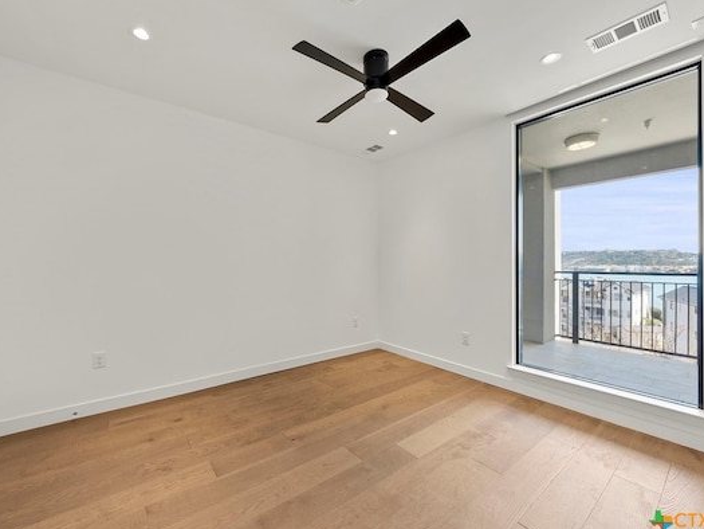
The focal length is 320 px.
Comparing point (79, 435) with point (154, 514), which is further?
point (79, 435)

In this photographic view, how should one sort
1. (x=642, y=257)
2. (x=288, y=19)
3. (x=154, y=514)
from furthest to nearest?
(x=642, y=257)
(x=288, y=19)
(x=154, y=514)

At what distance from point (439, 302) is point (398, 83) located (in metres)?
2.42

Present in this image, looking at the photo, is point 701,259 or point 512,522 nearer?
point 512,522

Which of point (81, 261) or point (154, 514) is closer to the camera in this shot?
point (154, 514)

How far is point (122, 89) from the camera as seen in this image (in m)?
2.58

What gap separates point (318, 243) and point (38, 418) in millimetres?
2967

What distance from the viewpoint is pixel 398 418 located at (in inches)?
101

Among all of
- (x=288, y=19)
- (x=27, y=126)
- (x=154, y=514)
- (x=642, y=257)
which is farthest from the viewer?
(x=642, y=257)

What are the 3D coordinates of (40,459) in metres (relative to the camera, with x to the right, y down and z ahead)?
(-1.98, 1.23, 1.90)

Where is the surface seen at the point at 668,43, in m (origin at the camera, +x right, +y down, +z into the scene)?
(2.08, -1.46, 2.20)

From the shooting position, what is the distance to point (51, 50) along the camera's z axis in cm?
207

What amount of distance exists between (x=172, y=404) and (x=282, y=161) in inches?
107

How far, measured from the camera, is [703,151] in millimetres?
2247

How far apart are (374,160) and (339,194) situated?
0.81 meters

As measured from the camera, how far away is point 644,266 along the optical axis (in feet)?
10.4

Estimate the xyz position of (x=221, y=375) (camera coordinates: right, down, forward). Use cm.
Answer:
(-134, 113, 317)

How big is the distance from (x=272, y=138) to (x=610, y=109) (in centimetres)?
324

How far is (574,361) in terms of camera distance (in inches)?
137

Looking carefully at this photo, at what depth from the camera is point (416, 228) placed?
415 centimetres

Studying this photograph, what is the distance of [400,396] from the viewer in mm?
2984

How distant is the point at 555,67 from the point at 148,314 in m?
3.88

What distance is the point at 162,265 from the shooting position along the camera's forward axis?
283cm
